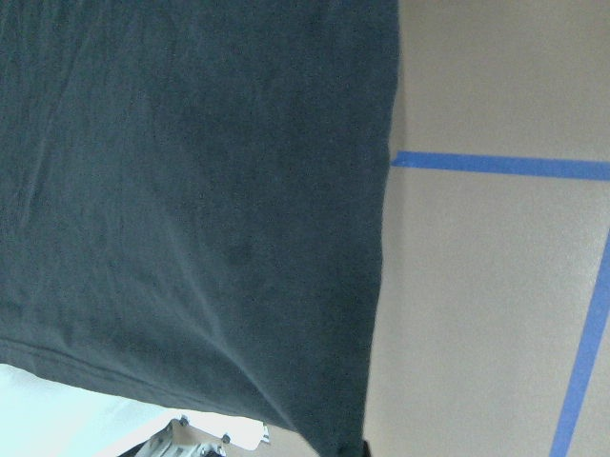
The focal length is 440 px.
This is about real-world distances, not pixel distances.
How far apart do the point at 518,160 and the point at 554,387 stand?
0.502 ft

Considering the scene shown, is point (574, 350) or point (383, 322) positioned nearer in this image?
point (574, 350)

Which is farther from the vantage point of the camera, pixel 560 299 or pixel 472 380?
pixel 472 380

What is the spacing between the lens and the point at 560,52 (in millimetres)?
201

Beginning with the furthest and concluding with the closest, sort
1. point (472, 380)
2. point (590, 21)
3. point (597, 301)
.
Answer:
point (472, 380) > point (597, 301) > point (590, 21)

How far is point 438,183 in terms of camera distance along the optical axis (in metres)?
0.254

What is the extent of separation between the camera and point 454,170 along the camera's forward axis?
247mm

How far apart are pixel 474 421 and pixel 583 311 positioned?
0.410ft

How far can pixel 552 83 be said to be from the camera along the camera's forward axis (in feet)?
0.681

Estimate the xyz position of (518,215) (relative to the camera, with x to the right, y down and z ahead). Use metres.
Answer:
(0.117, -0.006, 0.242)

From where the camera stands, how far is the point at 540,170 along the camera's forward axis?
0.227 meters

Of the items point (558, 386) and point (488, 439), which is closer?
point (558, 386)

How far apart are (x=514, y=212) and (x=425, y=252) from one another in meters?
0.059

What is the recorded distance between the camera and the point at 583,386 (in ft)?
0.887

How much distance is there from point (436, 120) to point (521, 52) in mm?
51

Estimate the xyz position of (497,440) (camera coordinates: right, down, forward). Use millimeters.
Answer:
(140, 156, 322)

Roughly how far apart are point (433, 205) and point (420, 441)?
0.700 feet

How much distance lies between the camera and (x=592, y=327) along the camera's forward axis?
9.88 inches

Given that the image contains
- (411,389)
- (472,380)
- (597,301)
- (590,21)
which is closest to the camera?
(590,21)

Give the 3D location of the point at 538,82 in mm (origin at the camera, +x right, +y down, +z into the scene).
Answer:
(111, -69, 210)

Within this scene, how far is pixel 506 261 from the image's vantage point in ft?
0.845

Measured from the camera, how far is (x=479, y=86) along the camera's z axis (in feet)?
0.729

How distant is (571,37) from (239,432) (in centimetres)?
45.4
